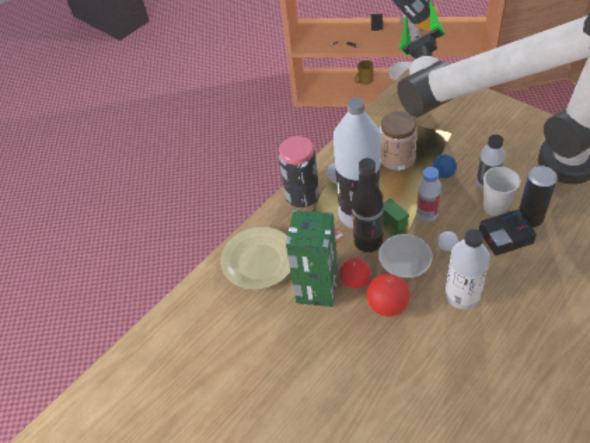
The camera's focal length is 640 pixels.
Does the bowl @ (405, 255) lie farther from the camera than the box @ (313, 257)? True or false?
True
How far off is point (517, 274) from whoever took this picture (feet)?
4.1 feet
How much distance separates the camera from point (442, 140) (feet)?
4.8 feet
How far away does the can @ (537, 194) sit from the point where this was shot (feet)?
4.0 feet
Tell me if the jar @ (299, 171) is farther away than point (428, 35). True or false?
False
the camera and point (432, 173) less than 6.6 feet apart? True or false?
True
